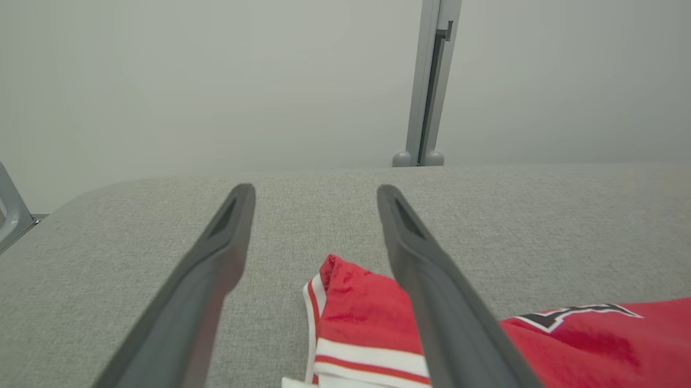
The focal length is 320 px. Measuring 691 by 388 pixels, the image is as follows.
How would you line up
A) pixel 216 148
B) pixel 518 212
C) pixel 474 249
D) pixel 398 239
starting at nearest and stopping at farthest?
1. pixel 398 239
2. pixel 474 249
3. pixel 518 212
4. pixel 216 148

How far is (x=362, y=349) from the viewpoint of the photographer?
0.18m

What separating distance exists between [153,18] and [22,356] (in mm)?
586

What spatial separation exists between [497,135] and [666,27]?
1.158ft

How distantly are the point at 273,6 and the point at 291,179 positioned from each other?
14.47 inches

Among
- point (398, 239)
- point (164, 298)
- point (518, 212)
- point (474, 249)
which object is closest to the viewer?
point (164, 298)

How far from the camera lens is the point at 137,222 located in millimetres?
320

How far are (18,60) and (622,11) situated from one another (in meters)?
1.19

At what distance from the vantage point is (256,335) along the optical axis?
210 mm

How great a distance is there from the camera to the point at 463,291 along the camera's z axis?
7.0cm

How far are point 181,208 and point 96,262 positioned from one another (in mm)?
93

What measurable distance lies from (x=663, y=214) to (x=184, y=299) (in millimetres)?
419

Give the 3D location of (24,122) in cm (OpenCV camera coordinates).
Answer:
(-74.4, -16.2, 66.4)

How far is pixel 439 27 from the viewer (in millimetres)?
587

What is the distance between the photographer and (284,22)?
1.860 feet

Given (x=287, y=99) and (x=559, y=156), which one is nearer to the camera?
(x=287, y=99)

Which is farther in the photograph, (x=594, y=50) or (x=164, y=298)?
(x=594, y=50)

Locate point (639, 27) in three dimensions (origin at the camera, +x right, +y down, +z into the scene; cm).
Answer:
(55.0, -30.9, 58.4)

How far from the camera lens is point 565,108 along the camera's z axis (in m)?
0.67

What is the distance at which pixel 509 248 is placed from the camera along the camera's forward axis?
275mm

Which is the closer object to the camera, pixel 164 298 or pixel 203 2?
pixel 164 298

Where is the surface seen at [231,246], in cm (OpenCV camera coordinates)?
(-2.8, 1.3, 7.8)

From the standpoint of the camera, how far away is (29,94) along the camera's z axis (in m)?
0.63
